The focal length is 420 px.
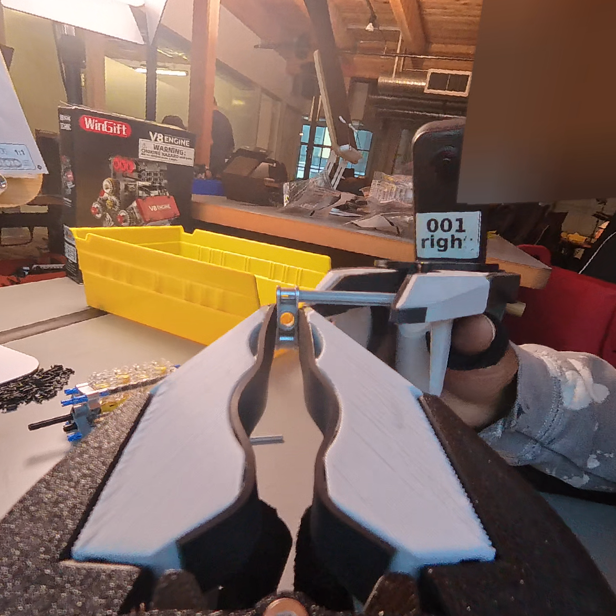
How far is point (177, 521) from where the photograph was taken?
6.4 centimetres

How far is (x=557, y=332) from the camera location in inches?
39.83

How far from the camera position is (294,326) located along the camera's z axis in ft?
0.464

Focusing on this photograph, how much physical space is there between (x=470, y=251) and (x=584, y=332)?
85.6cm

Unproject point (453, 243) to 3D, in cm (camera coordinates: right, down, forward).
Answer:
(9.3, -3.9, 28.3)

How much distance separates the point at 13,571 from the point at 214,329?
44.1 centimetres

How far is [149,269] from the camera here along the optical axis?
1.661 feet

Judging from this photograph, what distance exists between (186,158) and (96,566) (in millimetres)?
756

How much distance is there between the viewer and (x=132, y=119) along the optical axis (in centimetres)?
65.9

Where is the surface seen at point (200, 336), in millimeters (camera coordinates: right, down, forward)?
(-130, 38, 505)

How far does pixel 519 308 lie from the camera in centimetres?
72.4

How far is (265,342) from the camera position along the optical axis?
117mm

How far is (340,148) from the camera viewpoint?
1.119m

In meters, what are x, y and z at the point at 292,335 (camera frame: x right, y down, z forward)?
(-0.006, 0.011, 0.142)

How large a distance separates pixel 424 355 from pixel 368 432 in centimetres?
15.3

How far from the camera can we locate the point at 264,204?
43.40 inches
